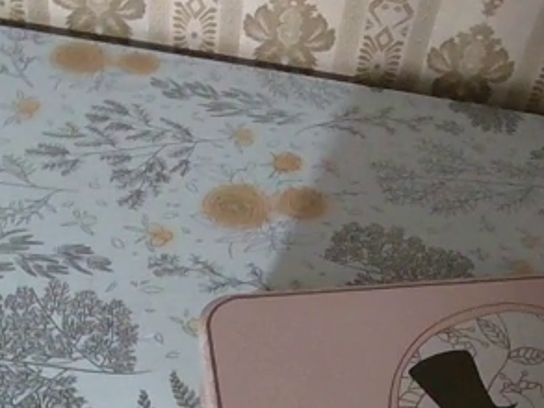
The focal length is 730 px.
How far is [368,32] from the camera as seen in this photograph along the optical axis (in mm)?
552

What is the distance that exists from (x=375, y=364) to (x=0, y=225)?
24.4 cm

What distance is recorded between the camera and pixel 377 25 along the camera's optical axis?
54.8 centimetres

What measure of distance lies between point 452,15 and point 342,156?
0.143 meters

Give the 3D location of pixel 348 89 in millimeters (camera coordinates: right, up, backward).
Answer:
(59, 86, -555)

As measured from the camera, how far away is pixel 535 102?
578 millimetres

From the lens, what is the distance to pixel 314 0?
21.26 inches

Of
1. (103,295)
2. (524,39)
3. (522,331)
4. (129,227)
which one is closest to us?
(522,331)

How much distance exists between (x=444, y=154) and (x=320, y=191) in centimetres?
10.6

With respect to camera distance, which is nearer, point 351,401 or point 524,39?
point 351,401

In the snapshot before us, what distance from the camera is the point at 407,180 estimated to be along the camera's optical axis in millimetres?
485

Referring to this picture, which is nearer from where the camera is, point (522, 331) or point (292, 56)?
point (522, 331)

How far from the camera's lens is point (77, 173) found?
0.453 meters

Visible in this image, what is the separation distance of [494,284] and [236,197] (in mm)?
195

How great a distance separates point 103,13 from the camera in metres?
0.564

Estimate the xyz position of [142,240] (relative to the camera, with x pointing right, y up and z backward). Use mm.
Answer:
(-73, -21, -418)

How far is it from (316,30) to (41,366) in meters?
0.325

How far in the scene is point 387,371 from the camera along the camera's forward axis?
0.869ft

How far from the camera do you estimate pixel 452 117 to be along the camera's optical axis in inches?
21.48

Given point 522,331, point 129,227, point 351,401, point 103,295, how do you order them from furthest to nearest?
point 129,227 > point 103,295 > point 522,331 > point 351,401

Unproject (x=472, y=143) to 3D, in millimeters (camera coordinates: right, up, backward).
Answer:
(147, 44, -525)
